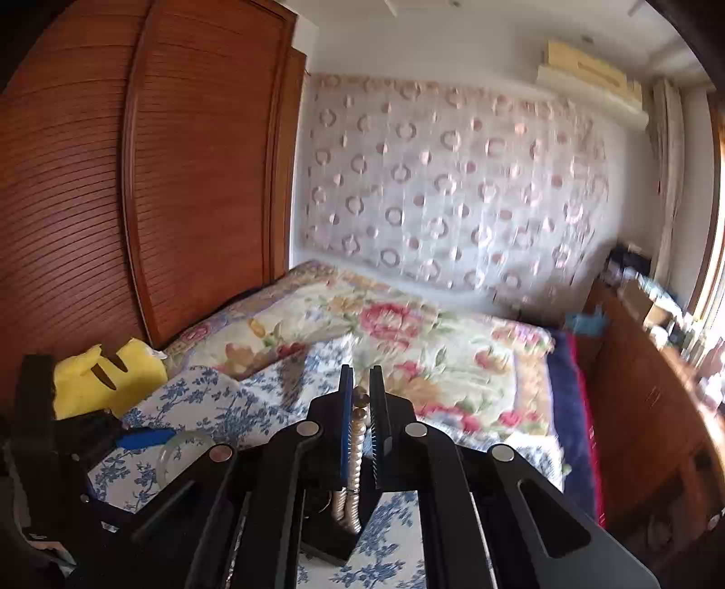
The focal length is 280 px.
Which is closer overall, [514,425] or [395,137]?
[514,425]

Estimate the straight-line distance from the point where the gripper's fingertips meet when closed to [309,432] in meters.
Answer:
0.054

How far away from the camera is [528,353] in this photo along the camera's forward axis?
1.059 m

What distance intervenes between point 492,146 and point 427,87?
0.621 metres

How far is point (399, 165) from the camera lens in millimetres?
1797

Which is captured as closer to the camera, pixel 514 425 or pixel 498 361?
pixel 514 425

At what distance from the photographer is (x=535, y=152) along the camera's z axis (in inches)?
54.53

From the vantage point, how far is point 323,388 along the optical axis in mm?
729

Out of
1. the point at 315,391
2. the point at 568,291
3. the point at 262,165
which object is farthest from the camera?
the point at 568,291

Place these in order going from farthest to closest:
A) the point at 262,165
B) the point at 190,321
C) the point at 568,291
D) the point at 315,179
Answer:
the point at 315,179, the point at 568,291, the point at 262,165, the point at 190,321

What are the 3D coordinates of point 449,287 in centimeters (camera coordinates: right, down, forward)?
(66.9, -13.4, 204.0)

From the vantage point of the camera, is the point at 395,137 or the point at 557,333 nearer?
the point at 557,333

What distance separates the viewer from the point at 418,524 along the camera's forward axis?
0.252 m

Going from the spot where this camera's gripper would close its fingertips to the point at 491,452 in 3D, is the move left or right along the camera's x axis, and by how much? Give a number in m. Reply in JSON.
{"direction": "right", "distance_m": 0.036}

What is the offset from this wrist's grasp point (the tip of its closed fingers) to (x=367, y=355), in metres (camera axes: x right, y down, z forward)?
(0.022, 0.138, 0.842)

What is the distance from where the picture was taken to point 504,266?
1.810 meters

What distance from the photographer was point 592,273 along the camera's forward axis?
1519 mm

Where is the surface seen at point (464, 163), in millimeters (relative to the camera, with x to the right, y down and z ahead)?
(701, -965, 1625)

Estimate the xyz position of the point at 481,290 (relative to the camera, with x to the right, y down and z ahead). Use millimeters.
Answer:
(898, -112, 1952)

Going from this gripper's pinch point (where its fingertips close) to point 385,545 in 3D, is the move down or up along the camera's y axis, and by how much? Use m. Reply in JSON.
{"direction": "down", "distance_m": 0.235}

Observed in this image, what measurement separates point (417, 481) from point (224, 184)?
3.821ft

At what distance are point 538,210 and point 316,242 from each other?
1.755m

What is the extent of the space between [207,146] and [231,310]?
634 millimetres

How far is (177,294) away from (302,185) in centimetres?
158.1

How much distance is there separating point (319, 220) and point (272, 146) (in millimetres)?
1123

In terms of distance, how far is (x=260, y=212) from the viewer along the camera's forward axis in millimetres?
1205

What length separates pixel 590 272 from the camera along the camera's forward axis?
1.522m
